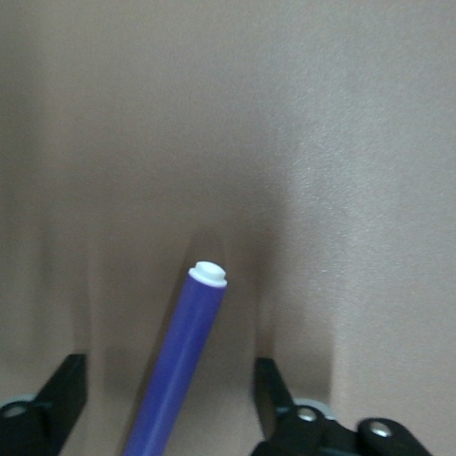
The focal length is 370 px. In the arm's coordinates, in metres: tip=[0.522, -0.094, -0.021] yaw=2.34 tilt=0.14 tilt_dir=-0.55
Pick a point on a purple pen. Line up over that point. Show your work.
Purple pen: pixel (181, 367)
Where the gripper would land: (169, 371)
Gap right in the picture ≈ 0.010 m
Gap up in the picture ≈ 0.015 m
Picture right, in the arm's axes = (cos(yaw), sin(yaw)) = (cos(2.34), sin(2.34)) = (-0.696, 0.718)
Picture up, in the arm's axes = (-sin(yaw), cos(yaw)) = (-0.718, -0.696)
Move = gap right · picture right + gap up · picture up = 0.010 · (-0.696, 0.718) + 0.015 · (-0.718, -0.696) = (-0.018, -0.003) m
Goal = tip + move = (0.522, -0.094) + (-0.018, -0.003) = (0.504, -0.097) m
Distance to move = √((-0.018)² + (-0.003)²) = 0.018 m
Lined up already (within 0.02 m)? 0.018 < 0.02, so yes
